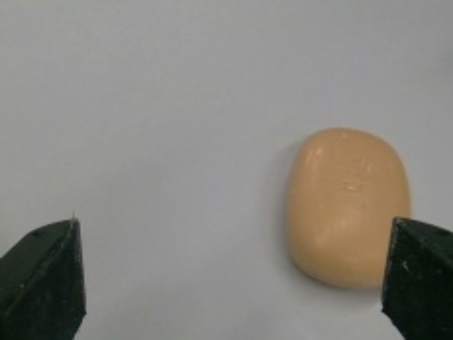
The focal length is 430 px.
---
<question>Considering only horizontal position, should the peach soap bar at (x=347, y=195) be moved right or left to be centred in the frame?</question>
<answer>left</answer>
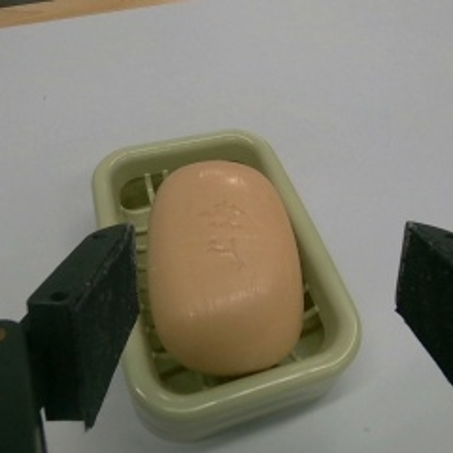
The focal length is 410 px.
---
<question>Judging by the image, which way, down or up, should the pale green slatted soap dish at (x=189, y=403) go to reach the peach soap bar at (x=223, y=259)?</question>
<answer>up</answer>
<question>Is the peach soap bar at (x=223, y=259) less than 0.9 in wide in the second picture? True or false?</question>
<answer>false</answer>
